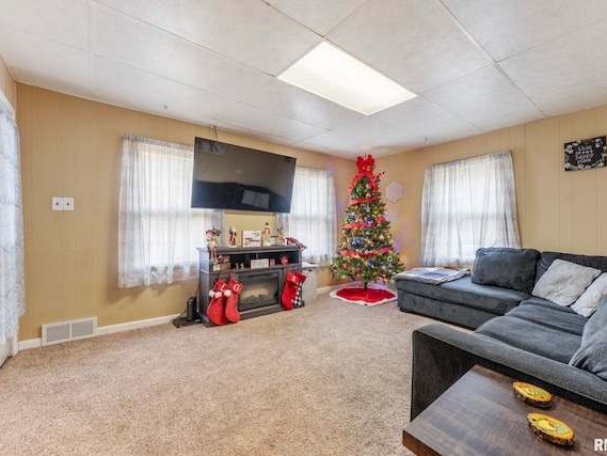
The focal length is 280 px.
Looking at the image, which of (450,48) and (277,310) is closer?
(450,48)

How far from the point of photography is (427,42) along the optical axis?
1.98 metres

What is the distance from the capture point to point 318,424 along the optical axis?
160 centimetres

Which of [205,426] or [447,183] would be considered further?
[447,183]

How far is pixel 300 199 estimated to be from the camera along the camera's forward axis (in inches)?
178

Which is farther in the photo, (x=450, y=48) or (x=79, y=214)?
(x=79, y=214)

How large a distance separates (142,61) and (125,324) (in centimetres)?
259

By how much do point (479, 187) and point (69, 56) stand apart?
15.0 feet

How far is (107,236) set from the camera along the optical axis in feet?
9.85

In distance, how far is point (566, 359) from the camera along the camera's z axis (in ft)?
5.03

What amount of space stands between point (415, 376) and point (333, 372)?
86 centimetres

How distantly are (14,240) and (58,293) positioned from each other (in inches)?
31.6

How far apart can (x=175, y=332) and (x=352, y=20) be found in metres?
3.19

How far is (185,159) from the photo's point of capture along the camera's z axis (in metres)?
3.43

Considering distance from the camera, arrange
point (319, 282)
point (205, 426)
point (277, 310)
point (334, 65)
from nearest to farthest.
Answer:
point (205, 426)
point (334, 65)
point (277, 310)
point (319, 282)

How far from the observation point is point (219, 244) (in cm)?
367

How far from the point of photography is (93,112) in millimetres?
2910

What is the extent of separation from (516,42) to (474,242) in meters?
2.57

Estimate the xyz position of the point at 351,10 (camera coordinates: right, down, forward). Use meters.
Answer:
(0.29, -1.31, 1.69)

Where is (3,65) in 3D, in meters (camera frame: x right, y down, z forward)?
(-2.38, -1.28, 2.23)

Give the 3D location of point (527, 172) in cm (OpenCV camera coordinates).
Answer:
(275, -68, 345)

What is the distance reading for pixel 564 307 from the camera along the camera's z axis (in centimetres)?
247

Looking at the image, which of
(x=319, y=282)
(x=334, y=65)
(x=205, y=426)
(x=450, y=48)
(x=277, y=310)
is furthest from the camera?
(x=319, y=282)
